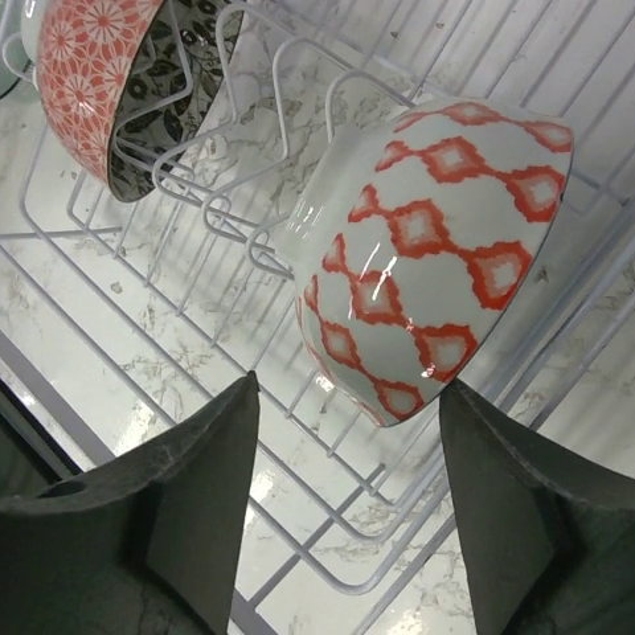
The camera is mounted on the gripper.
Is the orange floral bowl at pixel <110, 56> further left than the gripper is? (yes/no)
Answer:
Yes
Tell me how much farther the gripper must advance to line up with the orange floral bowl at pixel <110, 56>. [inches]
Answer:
I'd say 4 in.
